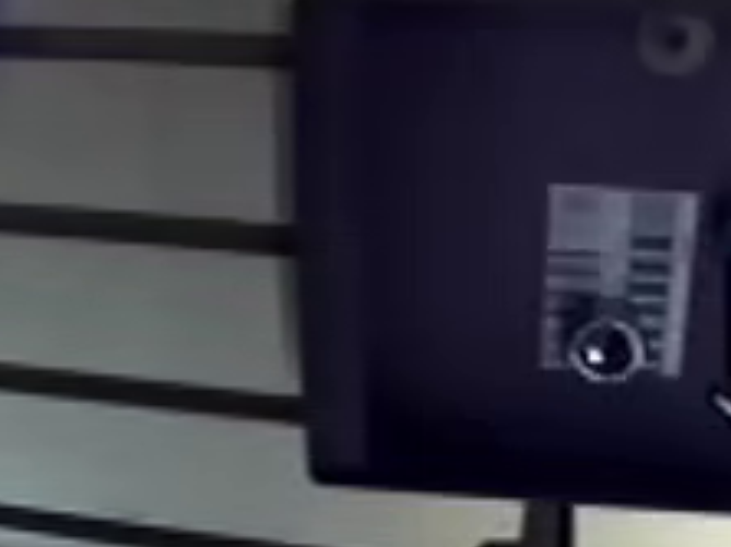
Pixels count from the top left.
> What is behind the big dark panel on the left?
A pale grey background crossed by dark bars
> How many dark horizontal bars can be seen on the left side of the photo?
Four
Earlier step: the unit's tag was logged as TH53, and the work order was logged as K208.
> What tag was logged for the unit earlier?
TH53
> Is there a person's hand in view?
No, there is no hand in view.
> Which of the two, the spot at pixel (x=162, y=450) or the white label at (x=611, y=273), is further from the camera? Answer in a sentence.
Checking the spot at pixel (x=162, y=450) against the white label at (x=611, y=273), the farther from the camera turns out to be the spot at pixel (x=162, y=450).
